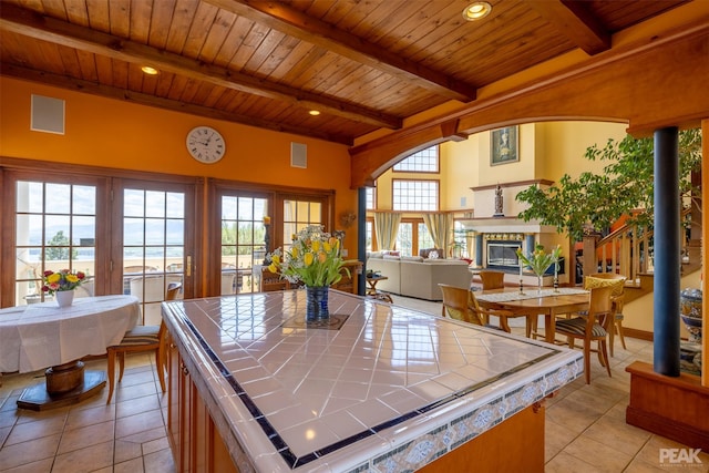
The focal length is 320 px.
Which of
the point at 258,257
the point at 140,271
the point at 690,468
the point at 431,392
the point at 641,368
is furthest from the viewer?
the point at 258,257

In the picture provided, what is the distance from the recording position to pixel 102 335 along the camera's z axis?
8.04ft

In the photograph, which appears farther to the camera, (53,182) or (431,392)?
(53,182)

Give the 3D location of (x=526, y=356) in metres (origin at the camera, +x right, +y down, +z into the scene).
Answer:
(0.62, 0.43, 1.15)

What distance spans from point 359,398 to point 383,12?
2.30m

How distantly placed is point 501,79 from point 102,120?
4013 mm

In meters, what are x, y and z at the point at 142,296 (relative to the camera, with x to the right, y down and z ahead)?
(-2.41, 0.68, 3.64)

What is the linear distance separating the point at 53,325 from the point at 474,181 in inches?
435

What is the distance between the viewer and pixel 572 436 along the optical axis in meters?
2.13

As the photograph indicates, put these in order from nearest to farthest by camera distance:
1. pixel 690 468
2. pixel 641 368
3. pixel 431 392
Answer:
pixel 431 392 < pixel 690 468 < pixel 641 368

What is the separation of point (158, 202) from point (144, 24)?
2.00m

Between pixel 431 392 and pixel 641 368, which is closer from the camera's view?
pixel 431 392

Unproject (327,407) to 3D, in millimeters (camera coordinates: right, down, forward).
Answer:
(-67, 421, 792)

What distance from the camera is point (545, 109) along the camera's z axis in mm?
2643

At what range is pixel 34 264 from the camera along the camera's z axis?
3.15m

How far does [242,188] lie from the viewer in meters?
4.22

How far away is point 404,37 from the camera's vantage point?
94.0 inches

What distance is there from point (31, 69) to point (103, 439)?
3.30 meters

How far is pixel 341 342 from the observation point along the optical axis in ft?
4.22

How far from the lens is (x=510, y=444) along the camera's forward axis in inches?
42.6

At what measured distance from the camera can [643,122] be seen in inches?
82.7

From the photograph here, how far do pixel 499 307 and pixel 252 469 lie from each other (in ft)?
9.51

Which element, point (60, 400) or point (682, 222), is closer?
point (60, 400)
